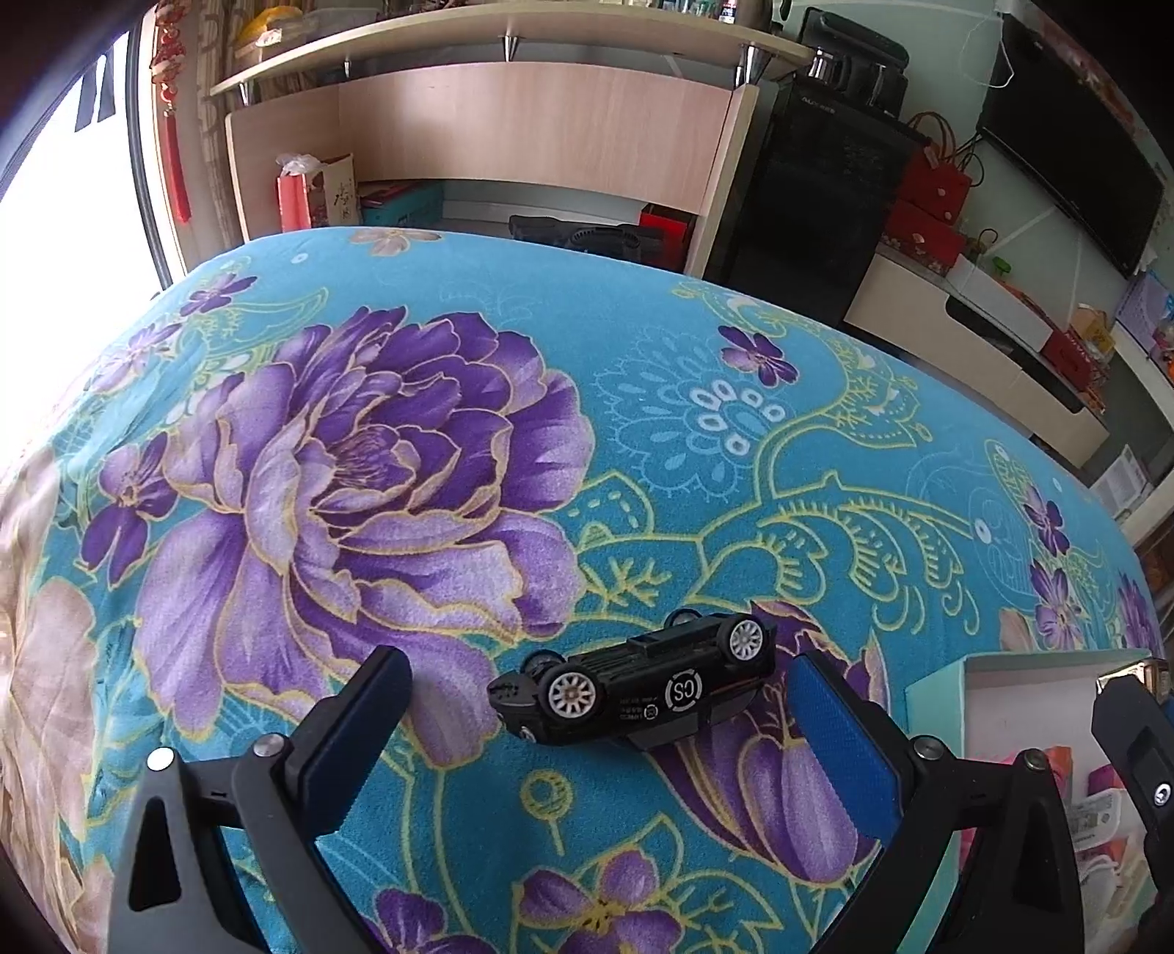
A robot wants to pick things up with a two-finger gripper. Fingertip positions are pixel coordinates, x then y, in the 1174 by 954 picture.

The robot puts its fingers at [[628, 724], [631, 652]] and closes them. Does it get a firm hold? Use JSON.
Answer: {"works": false, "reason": "too_narrow"}

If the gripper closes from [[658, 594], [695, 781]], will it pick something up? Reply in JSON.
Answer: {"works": true}

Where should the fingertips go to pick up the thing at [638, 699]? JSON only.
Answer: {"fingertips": [[612, 607], [652, 790]]}

